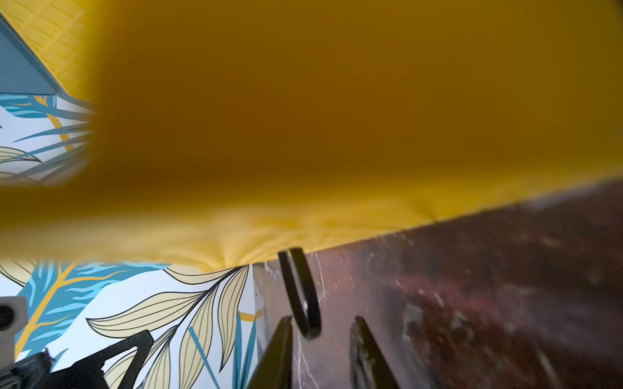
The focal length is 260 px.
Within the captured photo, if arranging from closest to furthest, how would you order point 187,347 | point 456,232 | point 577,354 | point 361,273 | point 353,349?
point 577,354, point 456,232, point 353,349, point 361,273, point 187,347

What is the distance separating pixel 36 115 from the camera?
634mm

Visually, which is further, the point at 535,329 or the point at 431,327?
the point at 431,327

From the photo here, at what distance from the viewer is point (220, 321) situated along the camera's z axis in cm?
64.3

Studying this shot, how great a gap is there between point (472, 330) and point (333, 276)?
90 millimetres

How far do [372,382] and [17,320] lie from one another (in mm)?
341

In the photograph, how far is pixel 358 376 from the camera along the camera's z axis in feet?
0.266

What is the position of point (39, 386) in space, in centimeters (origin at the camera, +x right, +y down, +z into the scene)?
(-17.2, 11.3, 17.6)

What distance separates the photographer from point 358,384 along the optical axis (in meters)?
0.083

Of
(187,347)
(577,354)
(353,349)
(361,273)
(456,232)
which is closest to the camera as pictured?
(577,354)

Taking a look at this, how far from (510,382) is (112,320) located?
0.735m

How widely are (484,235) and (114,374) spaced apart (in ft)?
1.143

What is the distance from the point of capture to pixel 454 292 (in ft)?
0.228

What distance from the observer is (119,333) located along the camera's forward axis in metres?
0.582

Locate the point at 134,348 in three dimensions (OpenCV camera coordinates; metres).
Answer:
(-0.174, 0.141, 0.271)

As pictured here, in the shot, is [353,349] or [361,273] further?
[361,273]

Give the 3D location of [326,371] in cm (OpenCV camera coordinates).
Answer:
(1.0, 10.2, 16.7)

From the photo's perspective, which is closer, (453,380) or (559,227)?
(559,227)

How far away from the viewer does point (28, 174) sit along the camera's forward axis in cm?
60.3

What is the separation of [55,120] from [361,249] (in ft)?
2.794

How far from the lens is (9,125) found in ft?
2.012

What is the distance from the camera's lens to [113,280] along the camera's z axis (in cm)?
60.0

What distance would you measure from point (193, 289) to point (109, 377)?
0.381 metres
